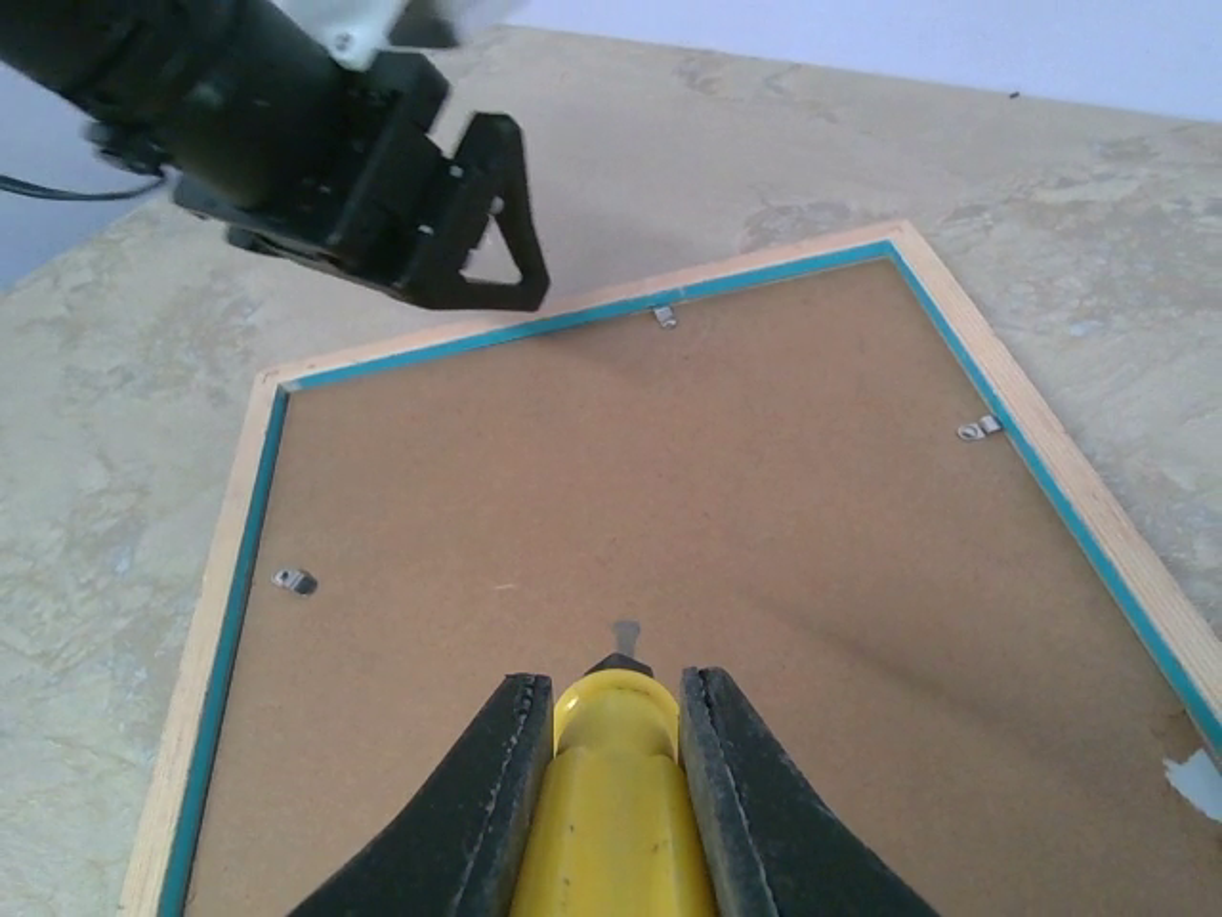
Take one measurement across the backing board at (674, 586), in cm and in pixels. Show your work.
Physical span ≈ 31.7 cm
Opposite edges: (250, 587), (1103, 585)
Span in pixels = √((1103 − 250)² + (587 − 585)²) = 853 px
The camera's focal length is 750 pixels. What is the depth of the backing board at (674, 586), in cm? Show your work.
Depth = focal length × physical span ÷ span in pixels = 750 × 31.7 ÷ 853 = 27.9 cm
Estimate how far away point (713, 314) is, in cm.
36.6
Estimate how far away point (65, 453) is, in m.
0.40
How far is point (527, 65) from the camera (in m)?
0.61
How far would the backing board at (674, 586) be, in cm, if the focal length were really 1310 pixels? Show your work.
Depth = focal length × physical span ÷ span in pixels = 1310 × 31.7 ÷ 853 = 48.7 cm
